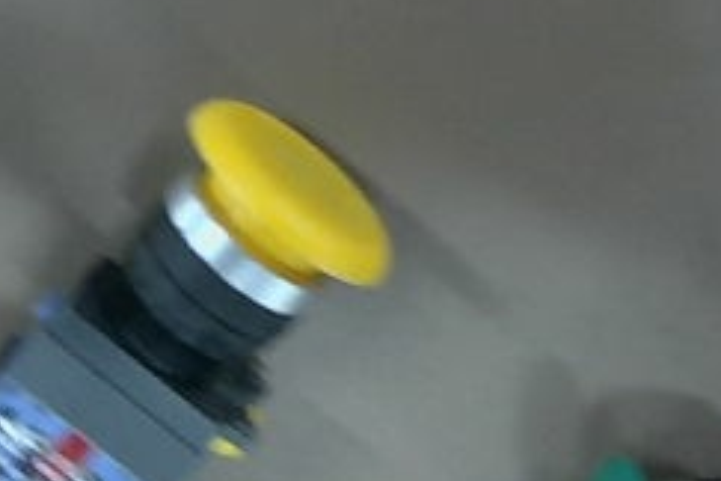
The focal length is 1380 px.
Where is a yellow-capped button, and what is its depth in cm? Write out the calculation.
Pixel: (274, 191)
Edge pixels: (195, 109), (369, 284)
Span in pixels = √((369 − 195)² + (284 − 109)²) = 247 px
Physical span ≈ 3.9 cm
Distance = focal length × physical span ÷ span in pixels = 1380 × 3.9 ÷ 247 = 21.8 cm
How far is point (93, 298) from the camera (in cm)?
21.9
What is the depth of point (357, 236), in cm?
21.5
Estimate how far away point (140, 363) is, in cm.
21.6
